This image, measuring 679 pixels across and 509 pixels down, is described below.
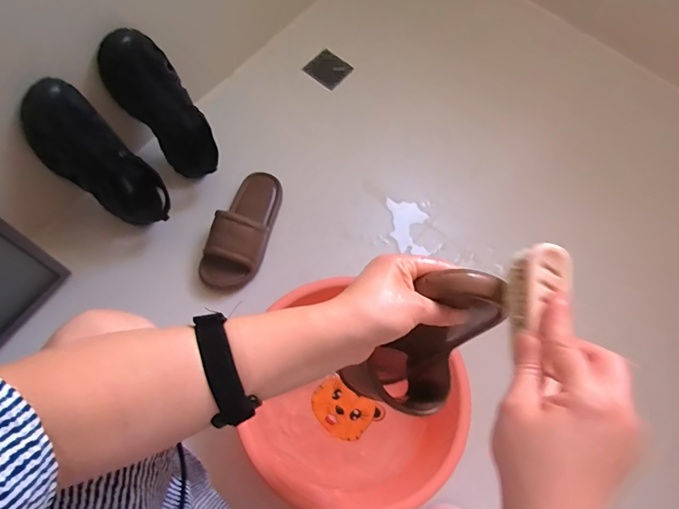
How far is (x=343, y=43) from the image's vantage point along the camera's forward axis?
1.10m

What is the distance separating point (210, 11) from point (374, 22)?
19.14 inches

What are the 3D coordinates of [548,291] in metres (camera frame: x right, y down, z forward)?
(0.150, 0.028, 0.313)

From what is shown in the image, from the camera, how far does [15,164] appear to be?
0.69 meters

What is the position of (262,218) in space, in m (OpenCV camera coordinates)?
(-0.170, -0.075, 0.894)

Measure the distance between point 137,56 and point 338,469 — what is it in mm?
787

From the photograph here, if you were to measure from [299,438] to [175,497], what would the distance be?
1.197 ft

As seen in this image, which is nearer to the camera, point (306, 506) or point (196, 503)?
point (196, 503)

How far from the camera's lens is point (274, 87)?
1.04 meters

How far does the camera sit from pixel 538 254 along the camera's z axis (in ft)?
1.05

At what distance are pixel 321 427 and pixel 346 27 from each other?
3.158ft

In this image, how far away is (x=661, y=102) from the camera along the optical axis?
45.73 inches

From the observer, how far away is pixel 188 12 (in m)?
1.15

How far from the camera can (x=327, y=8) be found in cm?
110.3

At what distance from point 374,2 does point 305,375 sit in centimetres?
108.8

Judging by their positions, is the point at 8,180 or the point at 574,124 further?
the point at 574,124

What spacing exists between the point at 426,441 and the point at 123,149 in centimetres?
73.6

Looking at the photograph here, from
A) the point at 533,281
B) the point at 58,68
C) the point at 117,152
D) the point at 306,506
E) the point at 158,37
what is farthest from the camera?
the point at 158,37

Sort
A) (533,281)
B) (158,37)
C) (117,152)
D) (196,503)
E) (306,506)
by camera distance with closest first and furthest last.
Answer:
1. (533,281)
2. (196,503)
3. (306,506)
4. (117,152)
5. (158,37)

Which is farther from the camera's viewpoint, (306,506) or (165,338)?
(306,506)

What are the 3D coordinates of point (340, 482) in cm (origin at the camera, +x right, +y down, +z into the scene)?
(0.1, 40.5, 70.5)

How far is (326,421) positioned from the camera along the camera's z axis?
0.74 meters

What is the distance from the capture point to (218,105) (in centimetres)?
96.2
